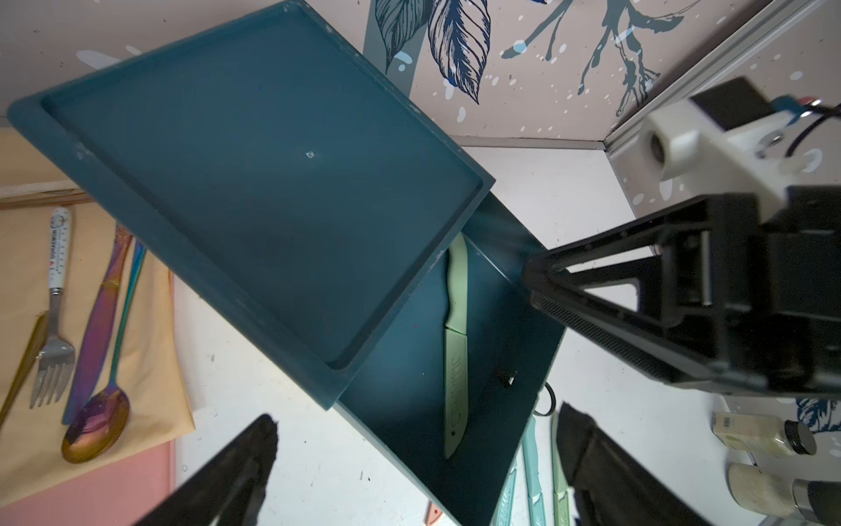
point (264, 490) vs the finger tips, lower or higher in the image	Lower.
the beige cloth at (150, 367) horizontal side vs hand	Left.
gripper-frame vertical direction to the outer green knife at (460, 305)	Down.
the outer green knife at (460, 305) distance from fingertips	16.3 cm.
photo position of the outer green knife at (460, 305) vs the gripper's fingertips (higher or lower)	Higher.
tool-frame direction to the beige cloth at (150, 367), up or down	Down.
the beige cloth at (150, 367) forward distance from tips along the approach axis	14.5 cm.
